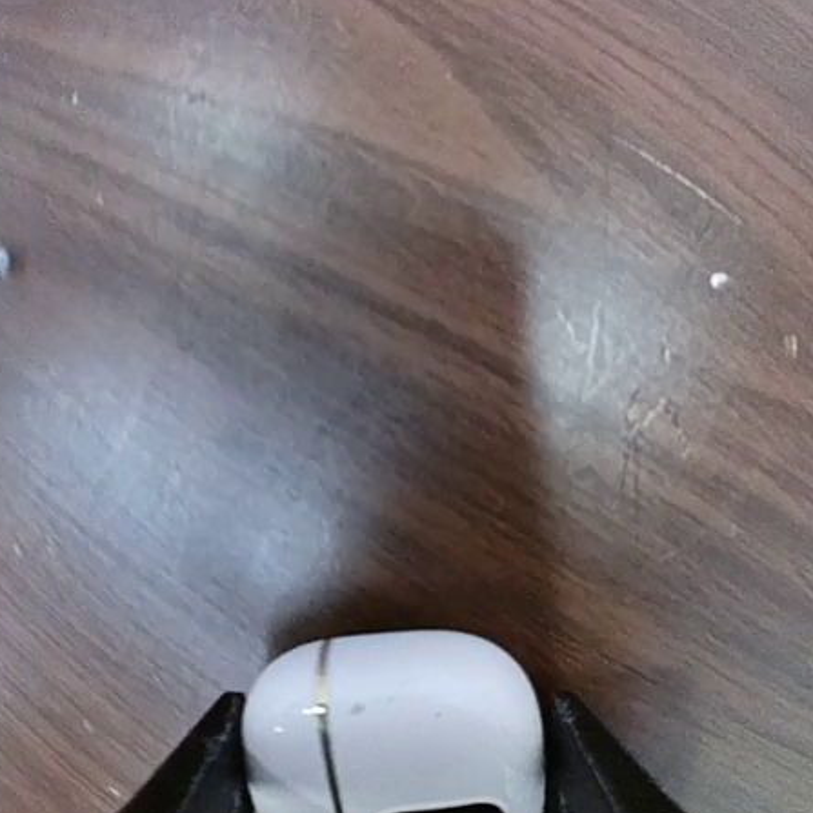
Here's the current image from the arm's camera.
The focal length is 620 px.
Q: you're the gripper. is the white charging case at (370, 730) less than 1.4 in from your fingertips?
A: yes
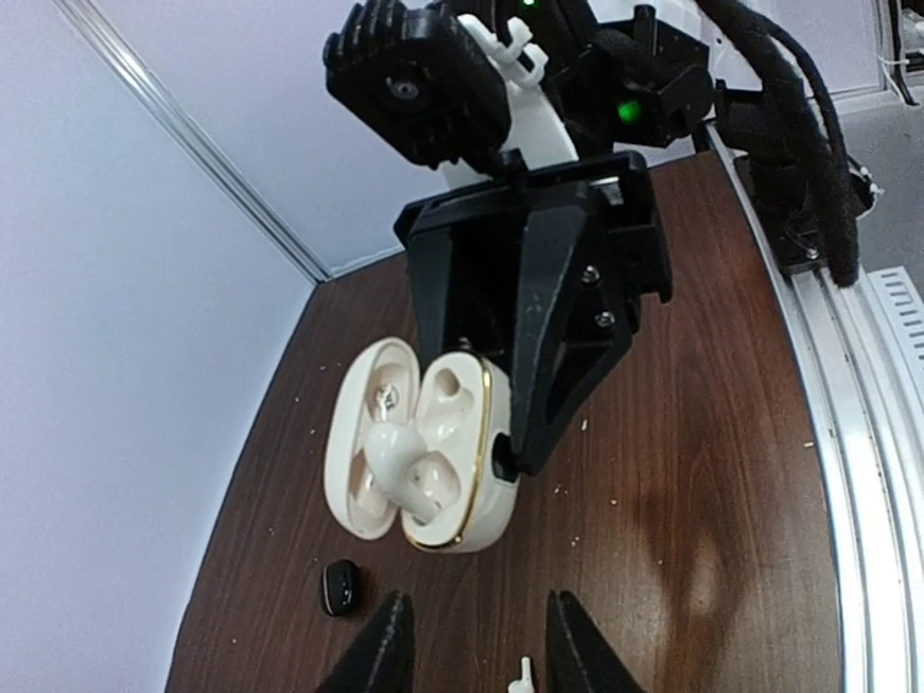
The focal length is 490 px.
Q: you're the gripper. is the white earbud at (396, 446) less than 3 in from your fingertips?
A: yes
